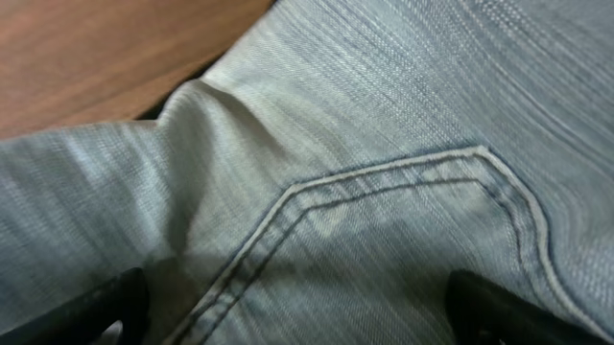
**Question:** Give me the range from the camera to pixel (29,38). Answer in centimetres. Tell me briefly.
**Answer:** The camera sees pixel (29,38) at a depth of 22.8 centimeters.

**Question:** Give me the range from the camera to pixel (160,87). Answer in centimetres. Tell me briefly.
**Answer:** The camera sees pixel (160,87) at a depth of 18.6 centimeters.

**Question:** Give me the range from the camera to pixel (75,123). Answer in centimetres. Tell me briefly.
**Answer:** The camera sees pixel (75,123) at a depth of 19.6 centimeters.

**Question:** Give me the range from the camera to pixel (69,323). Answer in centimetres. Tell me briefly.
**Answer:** The camera sees pixel (69,323) at a depth of 6.3 centimeters.

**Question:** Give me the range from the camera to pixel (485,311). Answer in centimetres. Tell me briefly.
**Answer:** The camera sees pixel (485,311) at a depth of 7.6 centimeters.

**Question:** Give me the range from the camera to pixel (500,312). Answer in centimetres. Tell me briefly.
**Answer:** The camera sees pixel (500,312) at a depth of 7.1 centimeters.

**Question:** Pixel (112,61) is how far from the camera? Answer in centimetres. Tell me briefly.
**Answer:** Relative to the camera, pixel (112,61) sits at a depth of 20.2 centimeters.

